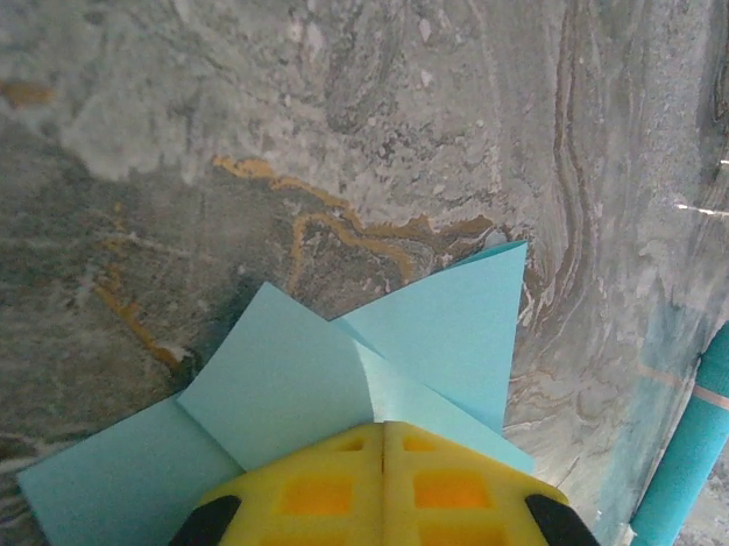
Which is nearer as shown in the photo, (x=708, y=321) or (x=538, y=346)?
(x=538, y=346)

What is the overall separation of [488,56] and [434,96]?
0.016m

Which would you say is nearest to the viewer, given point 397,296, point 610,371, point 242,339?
point 242,339

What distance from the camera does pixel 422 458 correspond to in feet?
0.240

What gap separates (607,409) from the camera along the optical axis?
21.8cm

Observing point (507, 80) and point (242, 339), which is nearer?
point (242, 339)

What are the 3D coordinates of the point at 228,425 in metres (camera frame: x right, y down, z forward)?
(-0.019, 0.022, 0.065)

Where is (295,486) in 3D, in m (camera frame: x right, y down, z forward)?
(-0.010, 0.032, 0.069)

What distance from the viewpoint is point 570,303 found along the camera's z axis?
0.471 ft

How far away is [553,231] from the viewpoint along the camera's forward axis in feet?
0.395

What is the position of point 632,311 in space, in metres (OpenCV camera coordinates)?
(0.118, 0.017, 0.197)

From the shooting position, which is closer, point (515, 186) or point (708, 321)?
point (515, 186)

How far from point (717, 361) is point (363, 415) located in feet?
1.331

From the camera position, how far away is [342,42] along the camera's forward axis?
2.40 inches

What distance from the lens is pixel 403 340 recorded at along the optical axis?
3.51 inches

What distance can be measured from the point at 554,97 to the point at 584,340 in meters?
0.097

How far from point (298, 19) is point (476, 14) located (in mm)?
36

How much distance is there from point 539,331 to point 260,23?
113 millimetres

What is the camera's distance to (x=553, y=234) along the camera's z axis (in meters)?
0.121

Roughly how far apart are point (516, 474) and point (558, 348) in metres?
0.091

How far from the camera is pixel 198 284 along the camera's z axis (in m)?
0.057

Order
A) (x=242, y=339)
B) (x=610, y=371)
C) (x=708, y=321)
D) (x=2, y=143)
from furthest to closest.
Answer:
(x=708, y=321) > (x=610, y=371) > (x=242, y=339) > (x=2, y=143)

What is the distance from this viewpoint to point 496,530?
56mm
